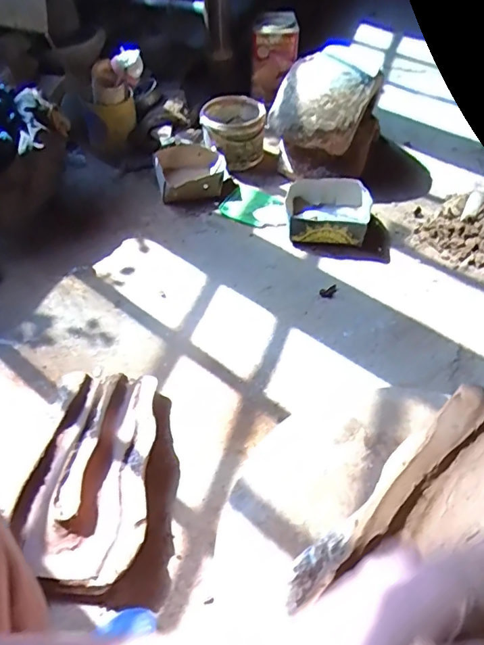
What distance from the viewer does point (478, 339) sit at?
3.318ft

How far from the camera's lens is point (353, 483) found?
531 mm

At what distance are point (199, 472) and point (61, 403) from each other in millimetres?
274

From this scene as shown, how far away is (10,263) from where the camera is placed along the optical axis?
1136 millimetres

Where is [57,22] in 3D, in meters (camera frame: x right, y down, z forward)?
(-0.525, -0.852, 1.414)

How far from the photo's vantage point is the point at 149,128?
4.655 feet

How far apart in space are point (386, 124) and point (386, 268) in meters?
0.628

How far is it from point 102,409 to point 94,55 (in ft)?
3.791

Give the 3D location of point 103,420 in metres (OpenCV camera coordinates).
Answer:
(-0.238, 0.168, 0.851)

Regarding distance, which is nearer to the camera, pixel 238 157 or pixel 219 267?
pixel 219 267

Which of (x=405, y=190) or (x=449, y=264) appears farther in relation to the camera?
(x=405, y=190)

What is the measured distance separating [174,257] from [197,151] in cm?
43.3

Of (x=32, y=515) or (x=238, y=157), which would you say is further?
(x=238, y=157)

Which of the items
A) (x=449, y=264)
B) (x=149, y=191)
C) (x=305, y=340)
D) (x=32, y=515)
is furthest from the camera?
(x=149, y=191)

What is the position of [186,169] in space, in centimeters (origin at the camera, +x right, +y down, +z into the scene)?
(-16.0, -43.8, 142.4)

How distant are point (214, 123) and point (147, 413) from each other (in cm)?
84.3

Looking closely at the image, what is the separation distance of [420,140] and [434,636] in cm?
142.1

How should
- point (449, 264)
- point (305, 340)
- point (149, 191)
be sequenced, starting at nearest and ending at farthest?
point (305, 340)
point (449, 264)
point (149, 191)

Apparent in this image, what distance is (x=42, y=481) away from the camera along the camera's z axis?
78.8cm

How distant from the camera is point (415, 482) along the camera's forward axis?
1.571 feet

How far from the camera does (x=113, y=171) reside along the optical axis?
139.6 cm

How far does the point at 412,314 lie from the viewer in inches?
42.74

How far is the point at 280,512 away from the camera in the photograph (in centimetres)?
51.2
